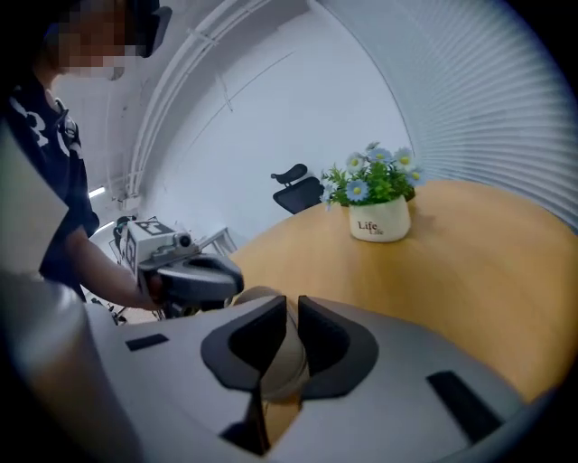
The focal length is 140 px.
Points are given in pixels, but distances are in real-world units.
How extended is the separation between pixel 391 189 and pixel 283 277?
0.26m

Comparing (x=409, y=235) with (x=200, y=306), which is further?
(x=409, y=235)

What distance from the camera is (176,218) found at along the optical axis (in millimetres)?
2475

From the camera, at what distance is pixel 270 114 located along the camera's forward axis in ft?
3.70

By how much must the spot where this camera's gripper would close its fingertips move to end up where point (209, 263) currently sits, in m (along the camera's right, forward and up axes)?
(-0.110, 0.068, 0.004)

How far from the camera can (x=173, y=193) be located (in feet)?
7.23

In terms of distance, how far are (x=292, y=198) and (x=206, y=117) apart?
1720 mm

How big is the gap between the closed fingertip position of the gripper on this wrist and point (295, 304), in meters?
0.12

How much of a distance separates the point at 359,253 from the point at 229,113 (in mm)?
1937

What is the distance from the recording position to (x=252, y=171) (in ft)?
4.81

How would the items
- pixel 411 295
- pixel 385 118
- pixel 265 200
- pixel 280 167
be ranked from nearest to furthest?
pixel 411 295
pixel 385 118
pixel 280 167
pixel 265 200

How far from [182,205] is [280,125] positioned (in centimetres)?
232.5

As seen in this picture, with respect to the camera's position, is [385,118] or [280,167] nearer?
[385,118]

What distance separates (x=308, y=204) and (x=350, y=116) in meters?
0.84

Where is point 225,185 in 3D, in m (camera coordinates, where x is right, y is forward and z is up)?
(-0.883, 1.688, 0.579)

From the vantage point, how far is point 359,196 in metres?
0.20

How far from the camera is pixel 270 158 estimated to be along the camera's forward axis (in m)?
1.33

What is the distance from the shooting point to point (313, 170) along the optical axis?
1.23 m

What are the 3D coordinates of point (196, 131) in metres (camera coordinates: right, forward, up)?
(-1.375, 1.499, 1.415)

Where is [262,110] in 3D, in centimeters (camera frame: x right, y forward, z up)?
(-29.7, 113.6, 121.8)

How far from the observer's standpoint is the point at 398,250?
0.658 feet

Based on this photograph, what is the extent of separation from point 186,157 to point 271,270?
2511 mm

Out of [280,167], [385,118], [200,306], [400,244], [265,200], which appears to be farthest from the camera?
[265,200]

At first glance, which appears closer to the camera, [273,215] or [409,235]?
[409,235]

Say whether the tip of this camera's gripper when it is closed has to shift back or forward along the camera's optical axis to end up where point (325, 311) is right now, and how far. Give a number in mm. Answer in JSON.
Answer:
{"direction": "back", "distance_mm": 30}

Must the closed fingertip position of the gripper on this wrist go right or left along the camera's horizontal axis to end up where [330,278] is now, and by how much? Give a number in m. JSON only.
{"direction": "right", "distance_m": 0.075}

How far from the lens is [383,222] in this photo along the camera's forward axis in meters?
0.22
